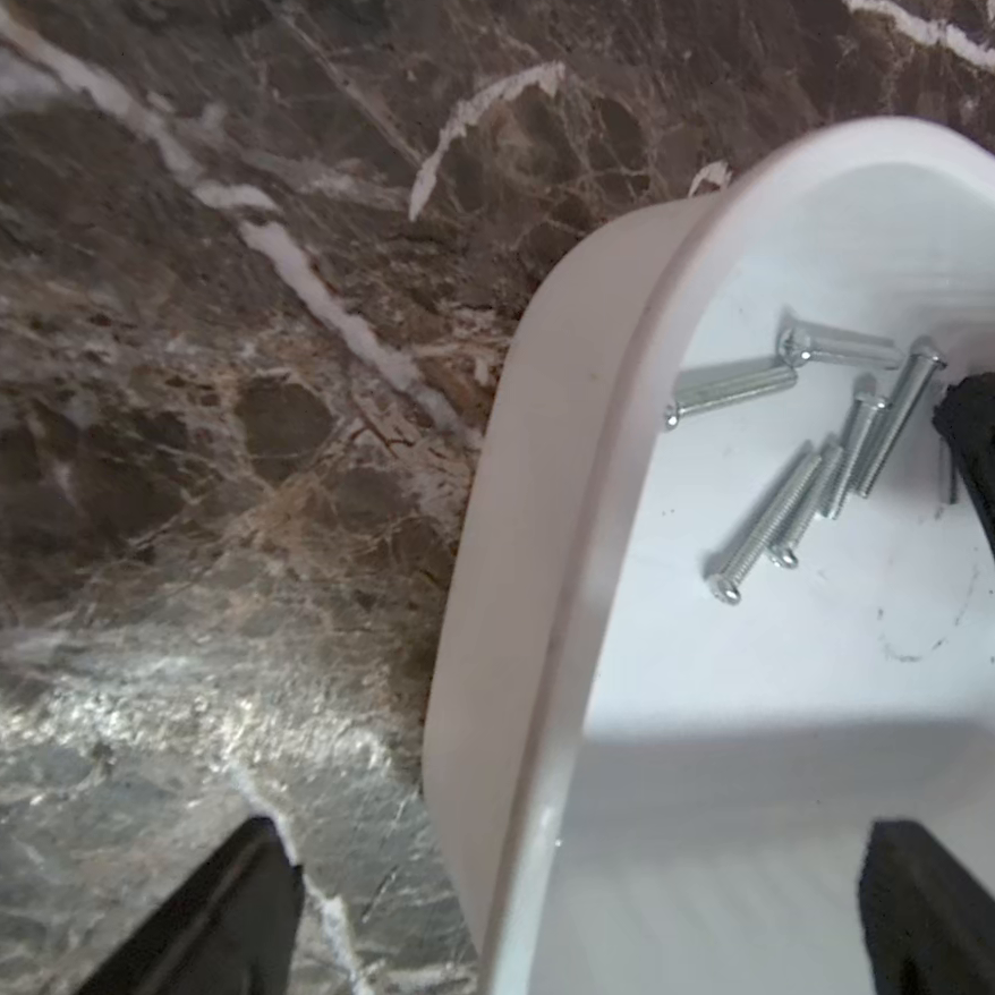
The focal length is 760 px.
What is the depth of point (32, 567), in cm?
11.9
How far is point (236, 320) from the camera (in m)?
0.128
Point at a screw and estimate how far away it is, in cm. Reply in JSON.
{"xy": [730, 573], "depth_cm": 19.0}
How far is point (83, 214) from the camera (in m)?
0.114
